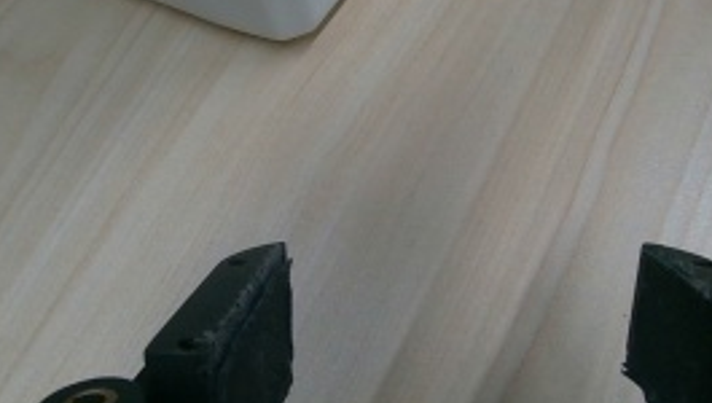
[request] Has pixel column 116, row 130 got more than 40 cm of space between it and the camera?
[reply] no
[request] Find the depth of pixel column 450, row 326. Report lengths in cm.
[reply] 13.8 cm or so.
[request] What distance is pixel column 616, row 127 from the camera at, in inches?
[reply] Maybe 6.0 in.
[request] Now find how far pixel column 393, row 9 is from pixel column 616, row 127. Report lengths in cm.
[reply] Just about 7.3 cm.
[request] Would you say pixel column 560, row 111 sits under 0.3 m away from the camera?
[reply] yes
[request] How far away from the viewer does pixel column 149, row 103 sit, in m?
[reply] About 0.176 m.
